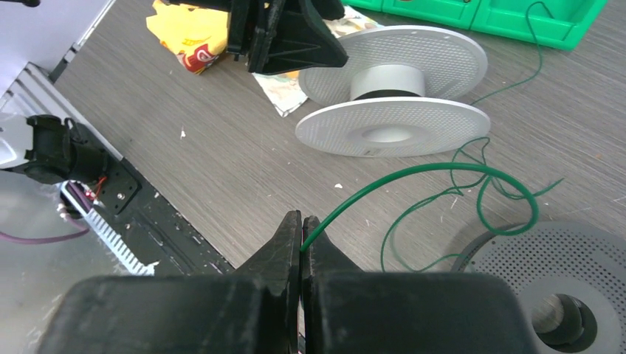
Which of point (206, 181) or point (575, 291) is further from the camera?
point (206, 181)

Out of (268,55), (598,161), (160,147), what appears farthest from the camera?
(160,147)

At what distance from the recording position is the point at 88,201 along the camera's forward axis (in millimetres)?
564

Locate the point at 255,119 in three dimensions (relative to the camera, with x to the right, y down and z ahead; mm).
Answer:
(-85, -98, 507)

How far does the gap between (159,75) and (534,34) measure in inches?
22.60

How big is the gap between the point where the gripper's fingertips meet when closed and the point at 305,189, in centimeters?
31.9

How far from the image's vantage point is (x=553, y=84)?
405 millimetres

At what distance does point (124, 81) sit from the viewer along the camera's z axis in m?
0.590

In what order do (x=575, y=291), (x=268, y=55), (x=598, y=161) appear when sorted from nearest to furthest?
1. (x=268, y=55)
2. (x=575, y=291)
3. (x=598, y=161)

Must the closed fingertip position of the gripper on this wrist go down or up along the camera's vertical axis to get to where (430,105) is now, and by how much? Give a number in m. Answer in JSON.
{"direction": "up", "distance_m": 0.081}

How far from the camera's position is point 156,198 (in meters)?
0.530

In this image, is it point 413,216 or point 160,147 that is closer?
point 413,216

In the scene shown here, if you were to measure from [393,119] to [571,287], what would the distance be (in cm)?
24.6

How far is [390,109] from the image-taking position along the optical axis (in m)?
0.275

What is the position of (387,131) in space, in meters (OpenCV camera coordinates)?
(0.083, -0.052, 0.335)

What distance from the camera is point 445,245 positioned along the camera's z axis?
1.341 feet

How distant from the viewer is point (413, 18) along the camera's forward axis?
0.464 m

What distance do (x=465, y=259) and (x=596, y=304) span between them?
0.408ft

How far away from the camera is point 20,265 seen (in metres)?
0.583

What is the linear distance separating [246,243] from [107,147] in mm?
328

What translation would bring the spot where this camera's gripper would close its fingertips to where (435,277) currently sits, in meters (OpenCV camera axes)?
(0.017, -0.007, -0.115)

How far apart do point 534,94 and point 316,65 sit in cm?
31.8

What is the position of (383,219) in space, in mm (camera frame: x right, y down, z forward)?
(101, 52, 434)

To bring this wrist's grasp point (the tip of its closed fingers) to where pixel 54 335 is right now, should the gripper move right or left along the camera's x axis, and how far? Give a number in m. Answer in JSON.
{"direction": "left", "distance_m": 0.022}

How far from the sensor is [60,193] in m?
0.583

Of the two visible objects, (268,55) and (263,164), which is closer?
(268,55)

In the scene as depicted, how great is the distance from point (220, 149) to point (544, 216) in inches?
18.07
